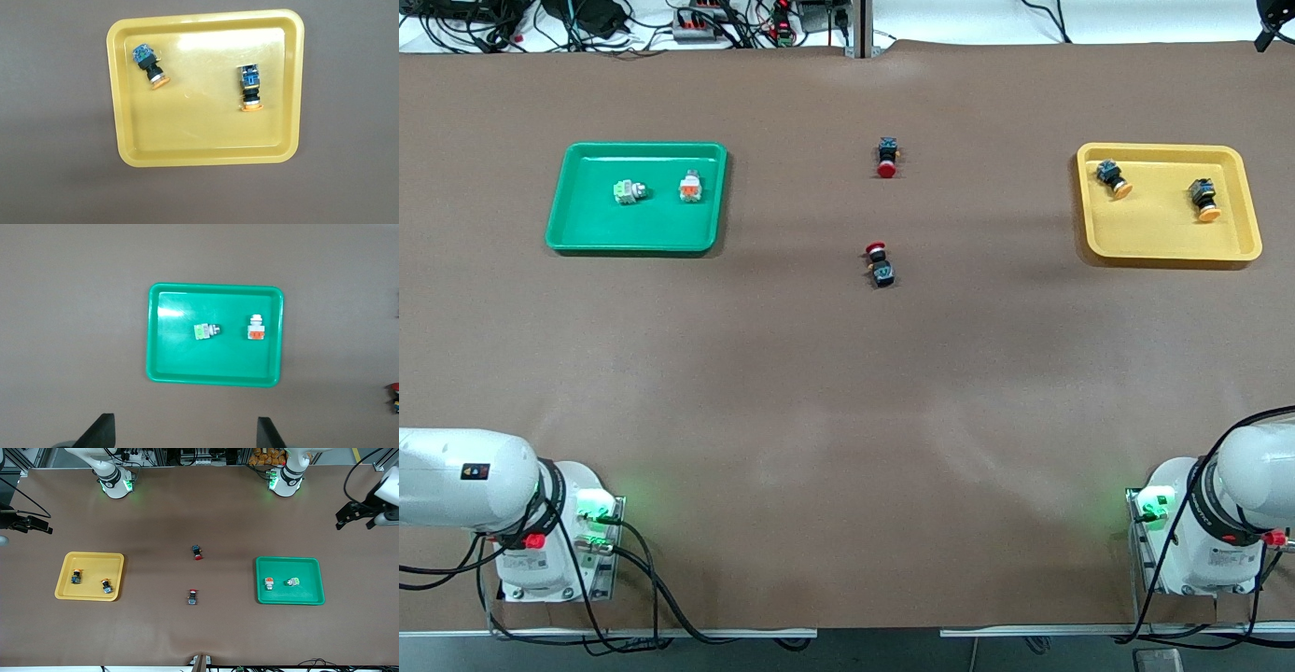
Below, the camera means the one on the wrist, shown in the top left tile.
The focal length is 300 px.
width of the yellow tray at (200, 148) in scene:
0.332 m
